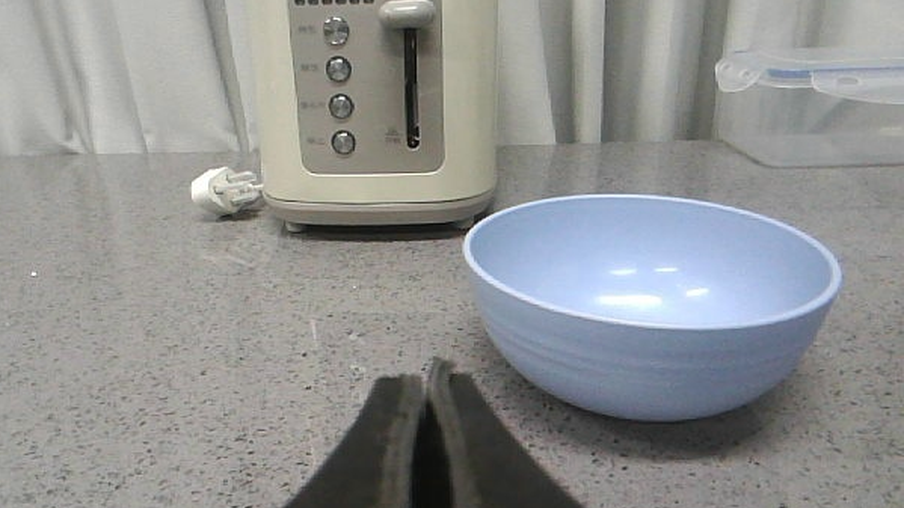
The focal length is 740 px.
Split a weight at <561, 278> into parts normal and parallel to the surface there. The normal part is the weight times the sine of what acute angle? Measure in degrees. approximately 37°
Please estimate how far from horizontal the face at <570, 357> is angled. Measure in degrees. approximately 76°
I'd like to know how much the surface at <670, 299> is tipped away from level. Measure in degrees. approximately 40°
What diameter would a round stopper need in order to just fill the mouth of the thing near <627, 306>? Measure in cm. approximately 12.9 centimeters
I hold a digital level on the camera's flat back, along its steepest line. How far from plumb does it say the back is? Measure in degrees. approximately 22°
